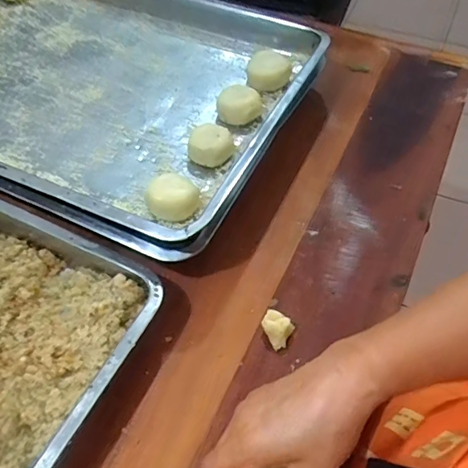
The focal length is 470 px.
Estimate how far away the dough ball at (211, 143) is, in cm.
53.8
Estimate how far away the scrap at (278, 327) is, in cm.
45.0
